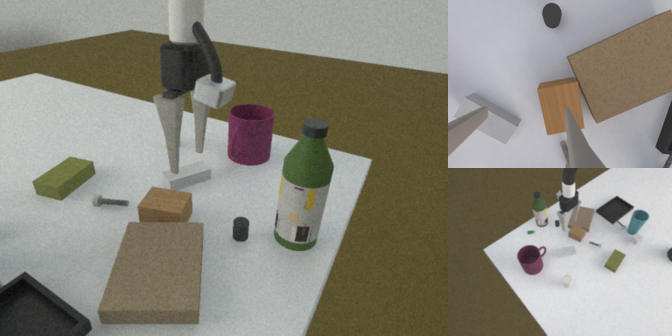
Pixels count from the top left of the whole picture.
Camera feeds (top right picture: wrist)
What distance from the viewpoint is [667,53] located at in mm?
177

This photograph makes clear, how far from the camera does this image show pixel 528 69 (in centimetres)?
19.8

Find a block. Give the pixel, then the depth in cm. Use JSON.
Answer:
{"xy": [557, 102], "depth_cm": 17.1}

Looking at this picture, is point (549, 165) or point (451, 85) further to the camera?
point (549, 165)

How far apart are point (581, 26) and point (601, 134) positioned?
7.04 inches

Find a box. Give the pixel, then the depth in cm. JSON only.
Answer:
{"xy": [626, 67], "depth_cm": 17.9}

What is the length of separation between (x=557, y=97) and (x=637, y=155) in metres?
0.196

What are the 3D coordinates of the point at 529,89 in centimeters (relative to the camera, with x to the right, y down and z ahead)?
(-4.8, 0.9, 20.5)

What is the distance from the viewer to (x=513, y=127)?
193mm

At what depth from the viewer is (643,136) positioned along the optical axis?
0.233 meters

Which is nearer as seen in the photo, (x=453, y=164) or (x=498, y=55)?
(x=498, y=55)

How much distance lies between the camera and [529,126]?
219 mm

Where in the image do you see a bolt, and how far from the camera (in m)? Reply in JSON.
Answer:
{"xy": [565, 153], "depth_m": 0.218}

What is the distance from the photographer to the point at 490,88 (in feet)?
0.661

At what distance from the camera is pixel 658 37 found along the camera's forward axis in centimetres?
17.2

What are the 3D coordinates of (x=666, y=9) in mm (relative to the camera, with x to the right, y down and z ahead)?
(152, -106, 189)

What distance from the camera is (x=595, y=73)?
0.585 feet

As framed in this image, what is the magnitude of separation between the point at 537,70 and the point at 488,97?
88 millimetres

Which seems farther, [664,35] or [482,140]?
[482,140]

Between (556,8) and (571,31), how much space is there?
0.138ft

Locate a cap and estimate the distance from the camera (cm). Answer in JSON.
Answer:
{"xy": [552, 15], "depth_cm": 15.7}
